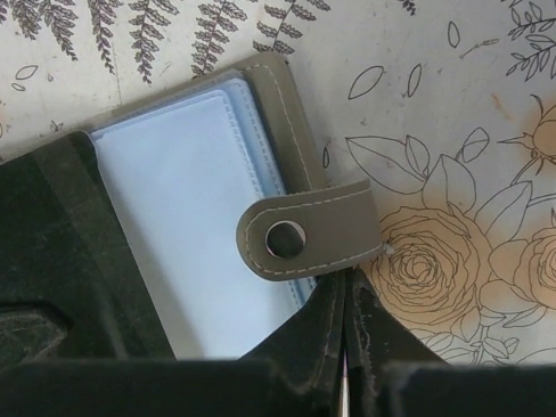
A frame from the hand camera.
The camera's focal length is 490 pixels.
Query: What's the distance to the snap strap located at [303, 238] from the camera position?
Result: Roughly 13.2 cm.
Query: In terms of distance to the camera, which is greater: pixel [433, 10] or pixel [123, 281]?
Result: Pixel [123, 281].
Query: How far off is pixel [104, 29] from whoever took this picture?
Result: Roughly 15.7 cm.
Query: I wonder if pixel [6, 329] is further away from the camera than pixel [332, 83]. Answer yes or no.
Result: Yes.
